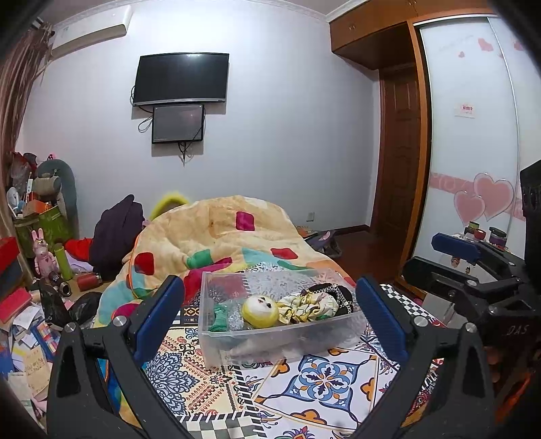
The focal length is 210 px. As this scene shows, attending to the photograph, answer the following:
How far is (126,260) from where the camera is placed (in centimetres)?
67.2

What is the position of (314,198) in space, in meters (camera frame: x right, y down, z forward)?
(0.427, -0.189, 2.006)

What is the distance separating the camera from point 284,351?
244 millimetres

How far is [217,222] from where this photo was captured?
836mm

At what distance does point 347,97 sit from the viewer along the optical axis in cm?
179.8

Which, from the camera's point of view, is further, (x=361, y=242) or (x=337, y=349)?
(x=361, y=242)

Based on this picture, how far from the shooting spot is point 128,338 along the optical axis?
0.175ft

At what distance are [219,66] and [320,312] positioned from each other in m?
1.697

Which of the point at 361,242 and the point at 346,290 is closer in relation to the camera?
the point at 346,290

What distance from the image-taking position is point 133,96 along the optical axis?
1083mm

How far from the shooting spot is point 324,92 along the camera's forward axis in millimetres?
1693

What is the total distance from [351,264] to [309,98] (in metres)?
1.533

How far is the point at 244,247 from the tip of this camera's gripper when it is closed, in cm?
59.3

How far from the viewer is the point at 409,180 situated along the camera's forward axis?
67.09 inches

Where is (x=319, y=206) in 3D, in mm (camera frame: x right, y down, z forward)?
(483, -119, 2059)

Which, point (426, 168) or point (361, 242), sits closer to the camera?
point (426, 168)

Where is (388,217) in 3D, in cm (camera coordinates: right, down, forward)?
(129.2, 0.0, 202.8)

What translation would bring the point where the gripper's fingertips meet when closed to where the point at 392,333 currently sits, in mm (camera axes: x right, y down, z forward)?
(49, 12, -67)

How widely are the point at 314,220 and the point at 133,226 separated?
1.681 meters

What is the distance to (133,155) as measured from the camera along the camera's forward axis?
4.194 ft

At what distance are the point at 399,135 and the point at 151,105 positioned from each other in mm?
2285

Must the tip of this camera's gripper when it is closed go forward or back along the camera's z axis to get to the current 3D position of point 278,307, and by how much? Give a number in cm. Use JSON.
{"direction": "forward", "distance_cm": 15.1}

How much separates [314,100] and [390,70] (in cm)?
107.5

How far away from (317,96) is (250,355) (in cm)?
202.0

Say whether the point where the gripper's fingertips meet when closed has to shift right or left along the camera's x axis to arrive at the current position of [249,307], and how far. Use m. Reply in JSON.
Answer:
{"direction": "left", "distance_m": 0.027}

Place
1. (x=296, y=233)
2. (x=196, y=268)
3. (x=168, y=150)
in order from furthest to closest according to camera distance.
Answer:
1. (x=168, y=150)
2. (x=296, y=233)
3. (x=196, y=268)

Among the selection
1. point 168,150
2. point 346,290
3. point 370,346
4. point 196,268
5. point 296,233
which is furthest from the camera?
point 168,150
